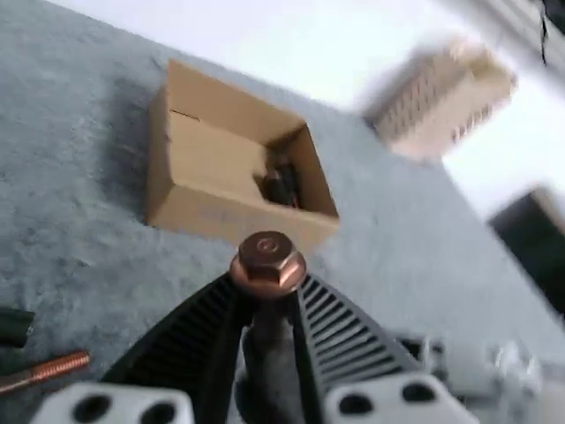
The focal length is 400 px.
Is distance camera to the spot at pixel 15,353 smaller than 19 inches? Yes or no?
yes

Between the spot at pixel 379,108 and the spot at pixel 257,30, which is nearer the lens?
the spot at pixel 257,30

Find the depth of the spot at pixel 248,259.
around 4.7 inches

